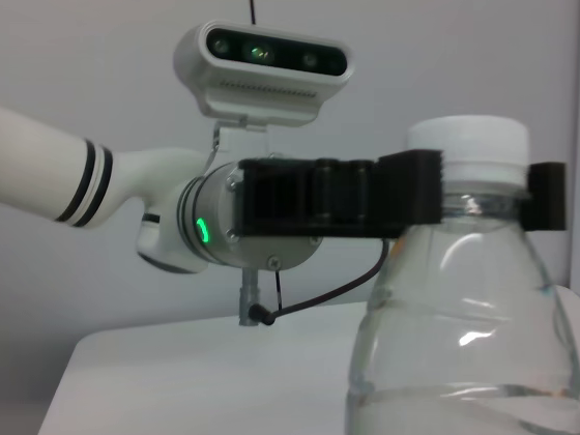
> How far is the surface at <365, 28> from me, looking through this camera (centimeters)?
Approximately 66.7cm.
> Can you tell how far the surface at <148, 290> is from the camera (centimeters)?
Approximately 74.4cm.
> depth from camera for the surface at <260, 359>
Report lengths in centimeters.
Approximately 65.8cm.
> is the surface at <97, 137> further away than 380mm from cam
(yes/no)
Yes.
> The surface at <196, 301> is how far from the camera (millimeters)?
Approximately 759mm.
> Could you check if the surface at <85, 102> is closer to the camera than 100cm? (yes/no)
Yes.
